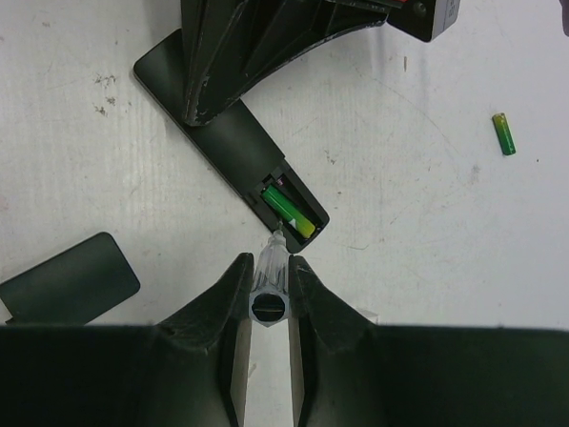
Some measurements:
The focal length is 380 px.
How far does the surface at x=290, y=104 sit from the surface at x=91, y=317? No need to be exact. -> 18 centimetres
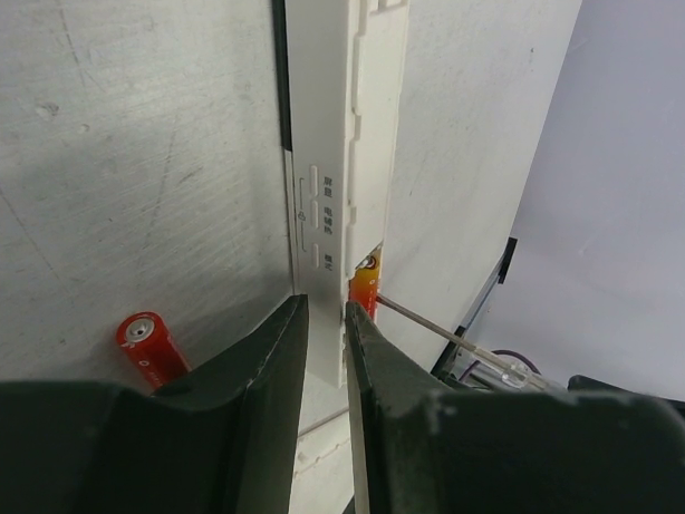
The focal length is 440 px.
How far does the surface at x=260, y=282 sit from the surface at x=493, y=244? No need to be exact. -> 46 centimetres
